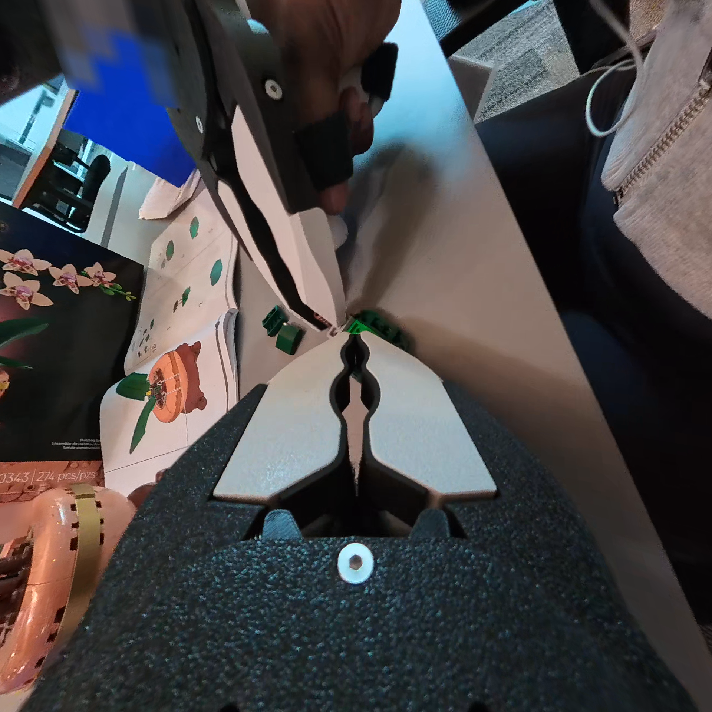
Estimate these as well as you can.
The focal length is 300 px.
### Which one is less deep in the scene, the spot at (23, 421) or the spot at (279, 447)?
That's the spot at (279, 447).

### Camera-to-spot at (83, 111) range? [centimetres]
That's 28.0 cm.

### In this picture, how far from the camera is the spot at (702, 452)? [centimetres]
I'd say 16.9 cm.

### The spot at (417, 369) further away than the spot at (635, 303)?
No

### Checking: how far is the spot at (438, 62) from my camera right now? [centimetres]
About 18.0 cm from the camera.

